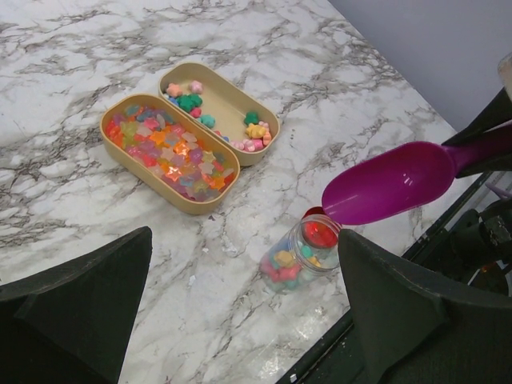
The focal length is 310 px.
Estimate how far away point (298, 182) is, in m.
0.501
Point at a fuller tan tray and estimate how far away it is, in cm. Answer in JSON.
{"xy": [184, 204], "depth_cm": 39.7}
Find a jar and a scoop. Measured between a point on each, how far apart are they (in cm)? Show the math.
Jar: pixel (305, 255), depth ≈ 33.3 cm
Scoop: pixel (406, 178), depth ≈ 29.2 cm
Difference in the image plane ≈ 11.9 cm
Depth difference = 33.3 - 29.2 = 4.1 cm
Total distance = √(difference in the image plane² + depth difference²) = √(11.9² + 4.1²) = 12.6 cm
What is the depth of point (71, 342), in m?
0.085
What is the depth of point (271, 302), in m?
0.401
